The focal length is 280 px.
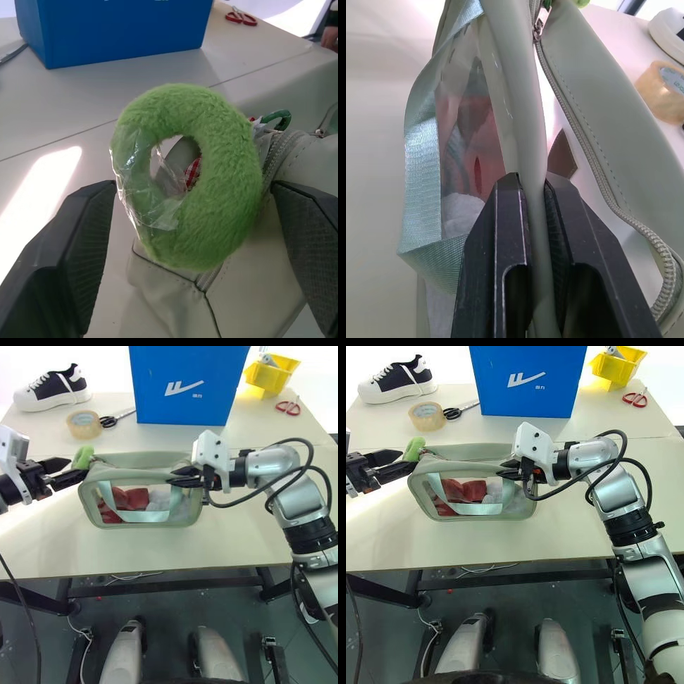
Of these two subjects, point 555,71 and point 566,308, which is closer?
point 566,308

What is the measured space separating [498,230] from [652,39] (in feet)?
2.393

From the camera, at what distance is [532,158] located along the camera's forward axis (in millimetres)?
82

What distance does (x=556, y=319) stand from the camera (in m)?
0.065

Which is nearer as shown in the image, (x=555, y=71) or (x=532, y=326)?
(x=532, y=326)

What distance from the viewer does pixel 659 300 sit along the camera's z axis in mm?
75

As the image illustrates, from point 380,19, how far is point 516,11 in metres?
0.358

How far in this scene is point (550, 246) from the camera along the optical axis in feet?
0.226

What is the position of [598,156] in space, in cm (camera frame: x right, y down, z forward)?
(3.3, -0.5, 11.1)

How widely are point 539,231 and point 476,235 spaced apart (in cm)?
1.7

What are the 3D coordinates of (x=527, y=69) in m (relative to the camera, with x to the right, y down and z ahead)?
(0.004, -0.032, 0.089)

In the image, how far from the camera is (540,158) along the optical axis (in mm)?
83

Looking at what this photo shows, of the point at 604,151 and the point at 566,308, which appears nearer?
the point at 566,308

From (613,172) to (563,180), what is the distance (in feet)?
0.120

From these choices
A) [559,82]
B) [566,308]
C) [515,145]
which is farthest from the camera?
[559,82]

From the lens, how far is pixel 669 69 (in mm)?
450

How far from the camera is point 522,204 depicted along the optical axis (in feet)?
0.234

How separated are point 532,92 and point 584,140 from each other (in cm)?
3.7

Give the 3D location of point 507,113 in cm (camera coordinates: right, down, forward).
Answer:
(-0.3, -1.8, 9.1)

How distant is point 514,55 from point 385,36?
33.3 centimetres

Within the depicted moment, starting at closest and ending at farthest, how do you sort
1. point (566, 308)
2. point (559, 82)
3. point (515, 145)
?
point (566, 308)
point (515, 145)
point (559, 82)

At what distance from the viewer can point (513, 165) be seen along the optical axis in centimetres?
8.8

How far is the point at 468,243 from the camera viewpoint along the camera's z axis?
0.063m
